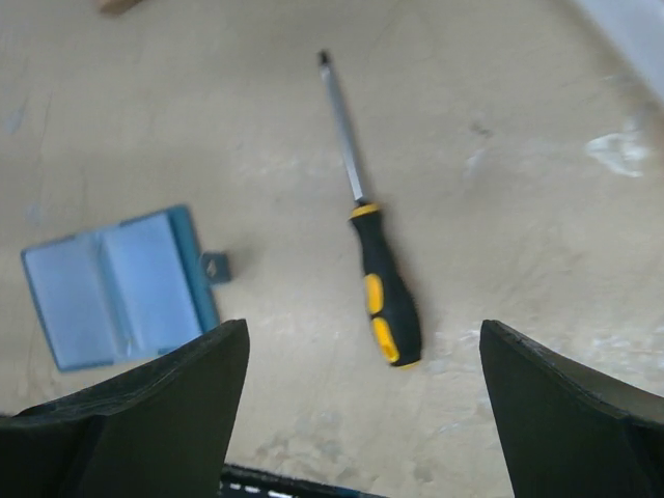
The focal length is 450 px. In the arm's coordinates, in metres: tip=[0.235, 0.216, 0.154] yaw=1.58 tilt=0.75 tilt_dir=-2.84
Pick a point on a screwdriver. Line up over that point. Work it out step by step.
Screwdriver: pixel (389, 303)
Going straight down, the gripper lands at: (424, 273)
Gap right in the image ~ -0.017 m
Gap up in the image ~ -0.015 m
Image right, in the arm's axes = (cos(yaw), sin(yaw)) = (cos(1.58), sin(1.58)) = (-0.009, 1.000)
Image up, in the arm's axes = (-sin(yaw), cos(yaw)) = (-1.000, -0.009)
Move = gap right * image right + gap up * image up = -0.017 * (-0.009, 1.000) + (-0.015) * (-1.000, -0.009) = (0.015, -0.017) m
Target = tip + move = (0.235, 0.216) + (0.015, -0.017) = (0.250, 0.199) m
Length of the move = sqrt(0.015**2 + (-0.017)**2) = 0.023 m
Lined up before the move (within 0.02 m)? 0.023 >= 0.02, so no
